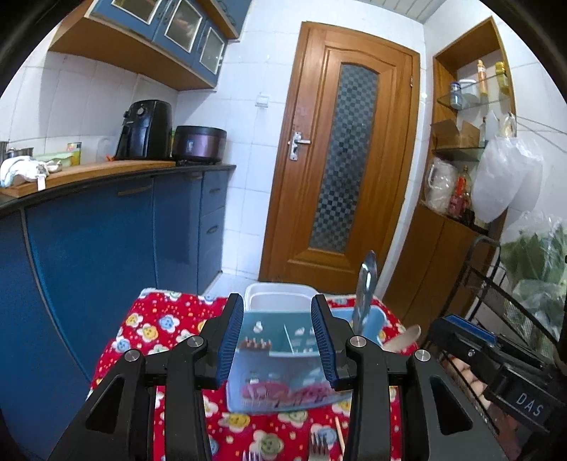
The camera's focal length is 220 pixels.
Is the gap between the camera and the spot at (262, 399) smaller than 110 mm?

Nope.

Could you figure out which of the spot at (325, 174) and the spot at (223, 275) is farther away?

spot at (223, 275)

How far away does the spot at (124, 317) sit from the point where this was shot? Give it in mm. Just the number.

554

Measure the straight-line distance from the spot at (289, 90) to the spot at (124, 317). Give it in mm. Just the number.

1426

